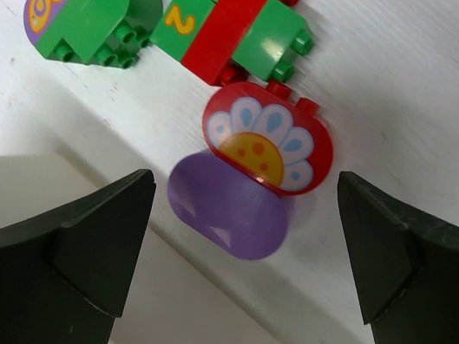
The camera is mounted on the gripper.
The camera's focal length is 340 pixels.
Q: If this photo is mirrored horizontally, which side of the purple rounded brick at pixel x=229, y=204 will the green-and-purple butterfly brick at pixel x=79, y=1 be on, left or right?
A: Right.
Q: Someone faces the lens and wants the green-and-purple butterfly brick at pixel x=79, y=1. Starting from the purple rounded brick at pixel x=229, y=204, which way should they reach, their right or left?
A: Right.
Q: Treating the image as a 2D array with row 0 at the bottom, is the green-and-purple butterfly brick at pixel x=79, y=1 in a lower-numbered row than the red flower brick at pixel x=267, y=139?
A: No.
